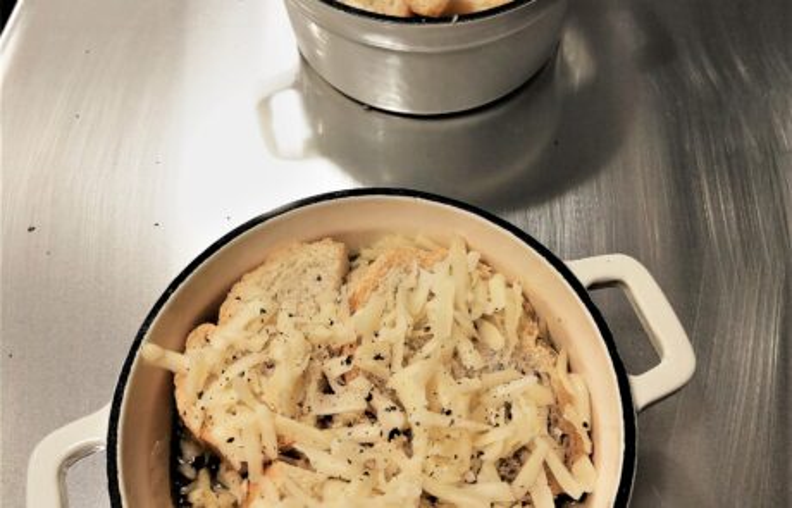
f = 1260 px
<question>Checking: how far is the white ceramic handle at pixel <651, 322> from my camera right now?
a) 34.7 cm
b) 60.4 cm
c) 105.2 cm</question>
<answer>a</answer>
